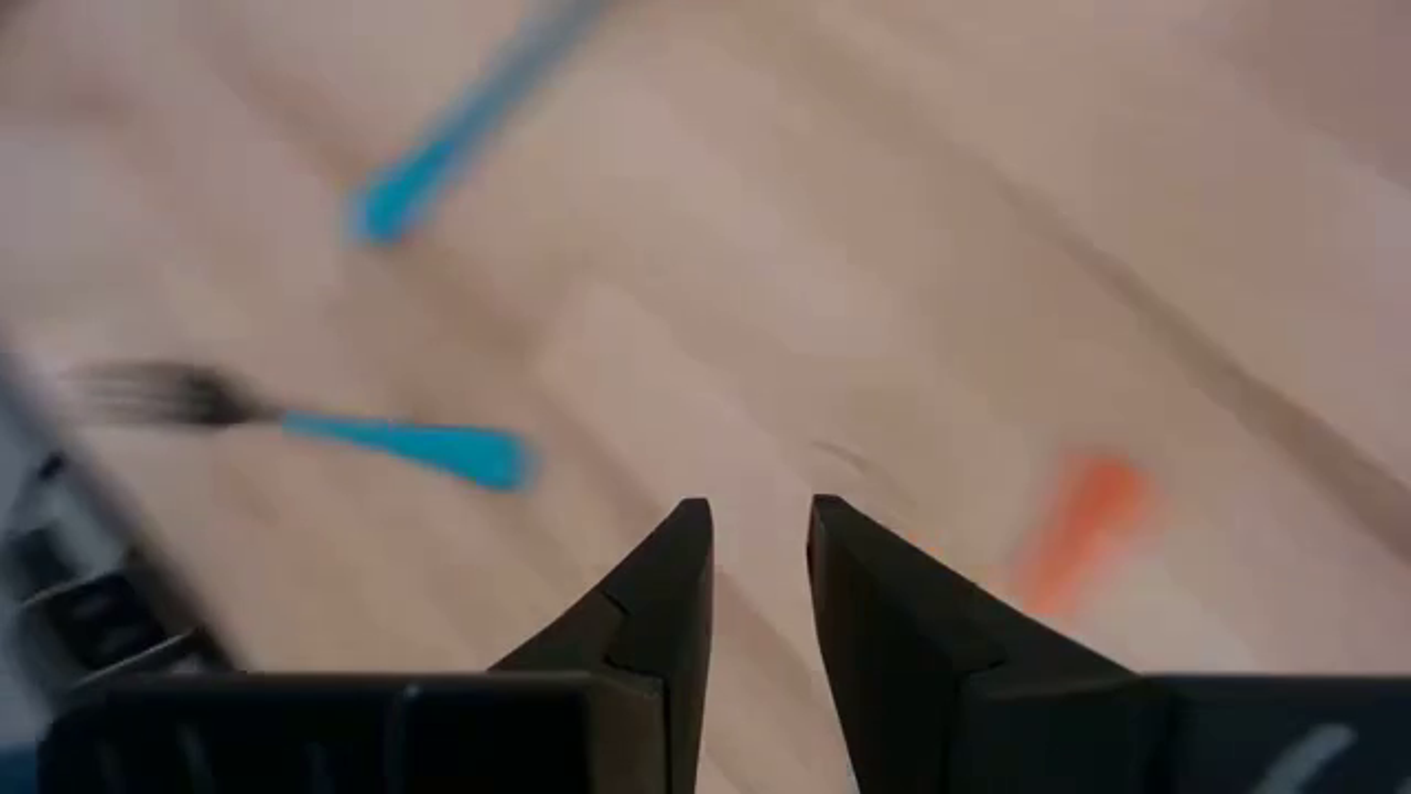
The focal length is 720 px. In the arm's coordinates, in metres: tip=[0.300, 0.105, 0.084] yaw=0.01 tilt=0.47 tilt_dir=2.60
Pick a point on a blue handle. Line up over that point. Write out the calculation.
Blue handle: at (481, 453)
Going straight down, the gripper lands at: (875, 431)
Offset right in the image ≈ -0.130 m
Offset up in the image ≈ -0.015 m
Image right, in the arm's axes = (cos(yaw), sin(yaw)) = (cos(0.01), sin(0.01)) = (1.000, 0.010)
Image up, in the arm's axes = (-sin(yaw), cos(yaw)) = (-0.010, 1.000)
Move = offset right * image right + offset up * image up = -0.130 * (1.000, 0.010) + (-0.015) * (-0.010, 1.000) = (-0.130, -0.016) m
Goal = tip + move = (0.300, 0.105) + (-0.130, -0.016) = (0.170, 0.089) m
Distance to move = sqrt((-0.130)^2 + (-0.016)^2) = 0.131 m
Lined up before moving (within 0.02 m)? 0.131 >= 0.02, so no
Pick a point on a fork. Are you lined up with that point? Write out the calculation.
Fork: at (139, 393)
Going straight down, the gripper lands at: (875, 431)
Offset right in the image ≈ -0.310 m
Offset up in the image ≈ -0.001 m
Image right, in the arm's axes = (cos(yaw), sin(yaw)) = (cos(0.01), sin(0.01)) = (1.000, 0.010)
Image up, in the arm's axes = (-sin(yaw), cos(yaw)) = (-0.010, 1.000)
Move = offset right * image right + offset up * image up = -0.310 * (1.000, 0.010) + (-0.001) * (-0.010, 1.000) = (-0.310, -0.004) m
Goal = tip + move = (0.300, 0.105) + (-0.310, -0.004) = (-0.010, 0.101) m
Distance to move = sqrt((-0.310)^2 + (-0.004)^2) = 0.310 m
Lined up (within 0.02 m)? 0.310 >= 0.02, so no
